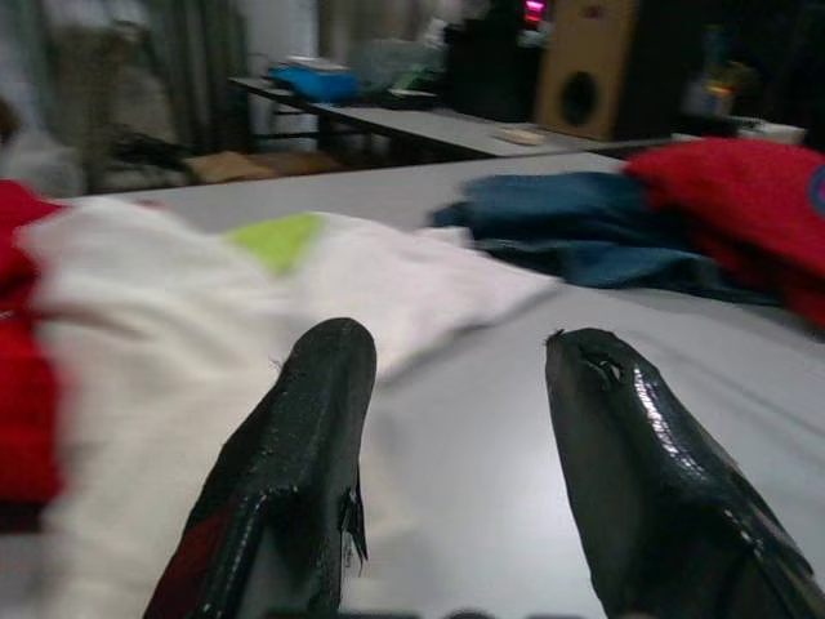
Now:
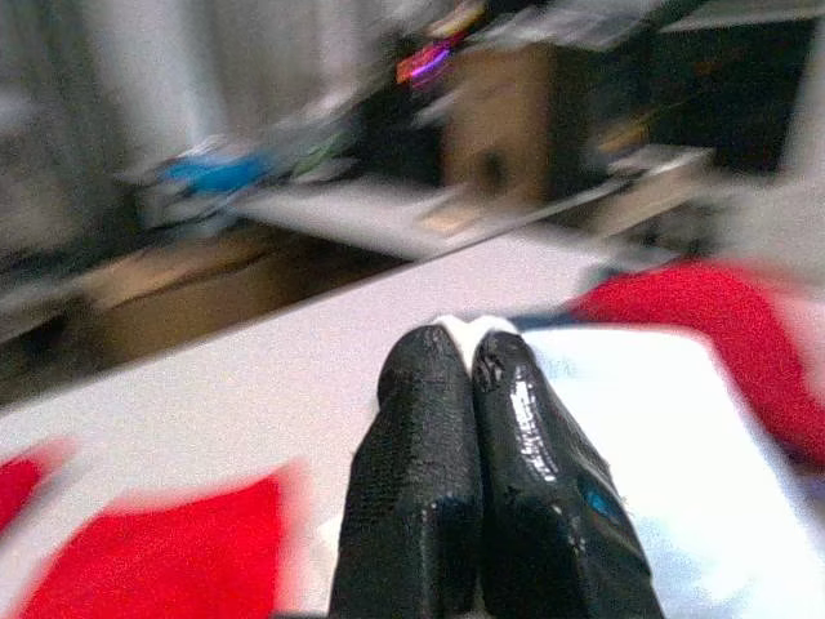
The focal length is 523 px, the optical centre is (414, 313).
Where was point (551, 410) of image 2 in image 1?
on the gripper
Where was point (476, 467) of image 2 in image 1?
on the gripper
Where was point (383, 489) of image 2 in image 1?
on the gripper
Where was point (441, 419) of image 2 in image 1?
on the gripper
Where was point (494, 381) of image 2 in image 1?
on the gripper
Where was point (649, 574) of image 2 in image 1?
on the gripper
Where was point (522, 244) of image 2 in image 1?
[585, 153]
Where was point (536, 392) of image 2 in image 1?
on the gripper
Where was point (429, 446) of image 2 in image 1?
on the gripper
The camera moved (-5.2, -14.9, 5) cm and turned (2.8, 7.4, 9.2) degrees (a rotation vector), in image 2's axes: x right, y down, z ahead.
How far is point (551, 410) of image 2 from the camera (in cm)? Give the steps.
Same point in image 1: it moves with the camera, so can't triangulate
Depth ≈ 6.8 cm
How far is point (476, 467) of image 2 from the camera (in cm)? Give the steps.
Same point in image 1: it moves with the camera, so can't triangulate
Depth ≈ 6.2 cm
